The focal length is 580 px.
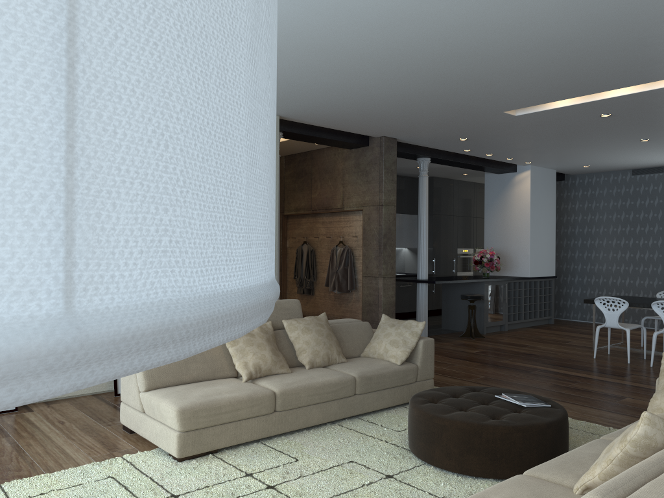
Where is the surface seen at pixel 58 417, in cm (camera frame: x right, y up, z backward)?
(-224, -138, -472)

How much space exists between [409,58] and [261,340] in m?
2.63

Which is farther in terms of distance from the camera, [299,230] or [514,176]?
[514,176]

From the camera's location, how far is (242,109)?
0.69 ft

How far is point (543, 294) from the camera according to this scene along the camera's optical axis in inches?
433

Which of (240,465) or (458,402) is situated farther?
(458,402)

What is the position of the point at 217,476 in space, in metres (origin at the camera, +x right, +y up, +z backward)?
(-0.69, -1.38, -3.47)

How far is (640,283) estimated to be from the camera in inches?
426

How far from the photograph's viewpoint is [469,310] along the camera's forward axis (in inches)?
368

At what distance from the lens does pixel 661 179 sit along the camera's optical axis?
10567 mm

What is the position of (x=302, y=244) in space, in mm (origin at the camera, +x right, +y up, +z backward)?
(-486, 69, -9479)

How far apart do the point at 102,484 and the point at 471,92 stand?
4702 mm

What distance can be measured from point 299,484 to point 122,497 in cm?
99

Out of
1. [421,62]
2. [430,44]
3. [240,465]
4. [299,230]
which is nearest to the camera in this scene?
[240,465]

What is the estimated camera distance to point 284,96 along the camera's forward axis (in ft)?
19.8

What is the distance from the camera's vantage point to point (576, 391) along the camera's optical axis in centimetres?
575

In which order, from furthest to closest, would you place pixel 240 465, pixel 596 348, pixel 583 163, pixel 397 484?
pixel 583 163
pixel 596 348
pixel 240 465
pixel 397 484

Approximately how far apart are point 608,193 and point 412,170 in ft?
12.6

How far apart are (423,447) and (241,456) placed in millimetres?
1201

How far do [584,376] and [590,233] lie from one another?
230 inches

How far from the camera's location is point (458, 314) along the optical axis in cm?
1010

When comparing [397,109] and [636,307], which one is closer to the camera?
[397,109]

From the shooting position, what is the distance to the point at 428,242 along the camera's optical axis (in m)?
12.3
